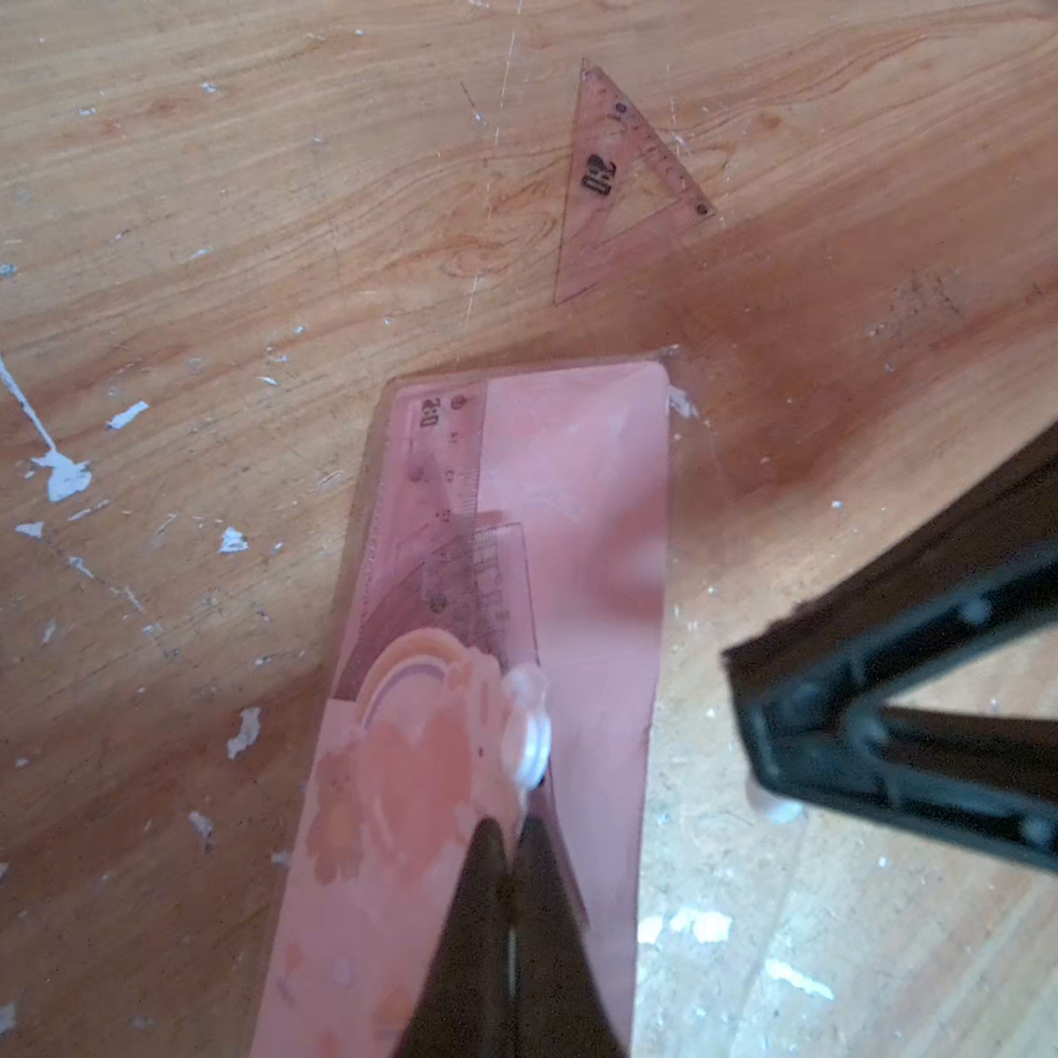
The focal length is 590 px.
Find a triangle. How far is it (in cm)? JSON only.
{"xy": [616, 145], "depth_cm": 22.4}
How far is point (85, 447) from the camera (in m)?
0.153
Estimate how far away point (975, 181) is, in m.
0.264
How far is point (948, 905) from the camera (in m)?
0.165
